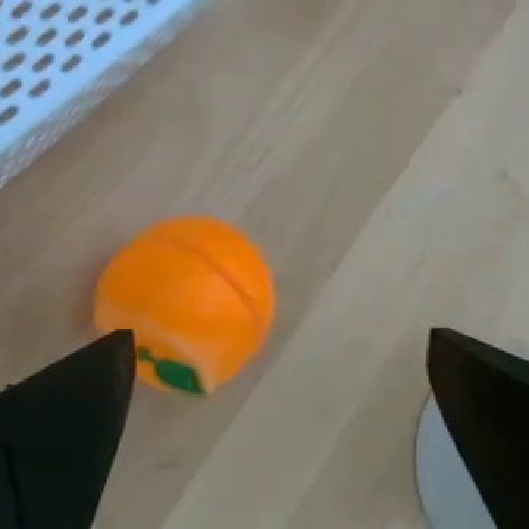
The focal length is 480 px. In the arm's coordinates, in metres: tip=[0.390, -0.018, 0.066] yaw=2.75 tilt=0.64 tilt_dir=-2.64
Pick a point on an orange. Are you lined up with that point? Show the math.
Orange: pixel (184, 291)
Spot straight below the gripper: (225, 343)
Gap right in the image ≈ -0.012 m
Gap up in the image ≈ 0.014 m
Image right, in the arm's axes = (cos(yaw), sin(yaw)) = (cos(2.75), sin(2.75)) = (-0.924, 0.382)
Image up, in the arm's axes = (-sin(yaw), cos(yaw)) = (-0.382, -0.924)
Move = gap right · image right + gap up · image up = -0.012 · (-0.924, 0.382) + 0.014 · (-0.382, -0.924) = (0.006, -0.018) m
New position = tip + move = (0.390, -0.018) + (0.006, -0.018) = (0.396, -0.036) m
Distance to move = √(0.006² + (-0.018)²) = 0.019 m
Lined up (within 0.02 m)? 0.019 < 0.02, so yes
